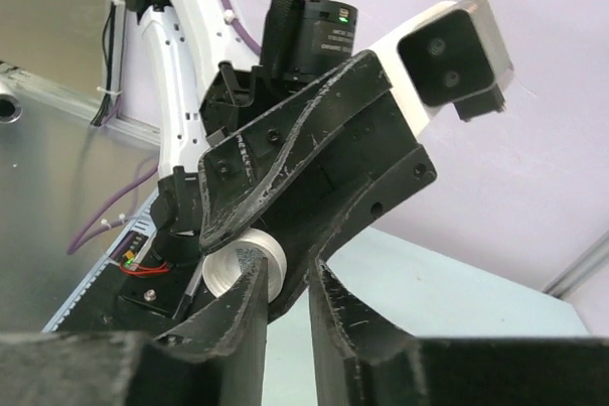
How far is the dark label at 332,40 from the end of the gripper fingers?

Around 174 millimeters, I'd say.

